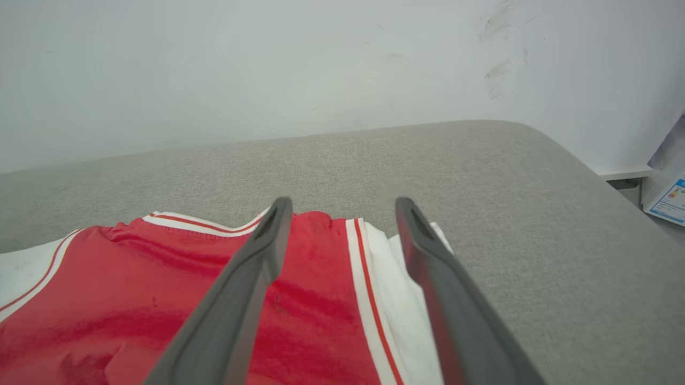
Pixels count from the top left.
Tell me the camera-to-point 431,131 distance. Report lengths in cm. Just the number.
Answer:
38.8
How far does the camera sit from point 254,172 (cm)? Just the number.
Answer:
33.0
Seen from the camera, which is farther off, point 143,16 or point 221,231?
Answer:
point 143,16
